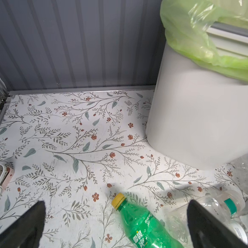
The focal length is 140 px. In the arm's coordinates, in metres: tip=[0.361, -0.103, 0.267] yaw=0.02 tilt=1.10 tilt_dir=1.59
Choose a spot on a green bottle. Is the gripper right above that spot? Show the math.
Green bottle: pixel (143, 222)
Where the gripper would land: (112, 231)
Offset right in the image ≈ 0.054 m
Offset up in the image ≈ 0.009 m
Image right, in the arm's axes = (cos(yaw), sin(yaw)) = (cos(0.02), sin(0.02)) = (1.000, 0.020)
Image up, in the arm's axes = (-sin(yaw), cos(yaw)) = (-0.020, 1.000)
Move = offset right × image right + offset up × image up = 0.054 × (1.000, 0.020) + 0.009 × (-0.020, 1.000) = (0.054, 0.010) m
New position = tip + move = (0.361, -0.103) + (0.054, 0.010) = (0.415, -0.093) m
Length of the move = √(0.054² + 0.010²) = 0.055 m
Lined up (within 0.02 m)? 0.055 ≥ 0.02, so no
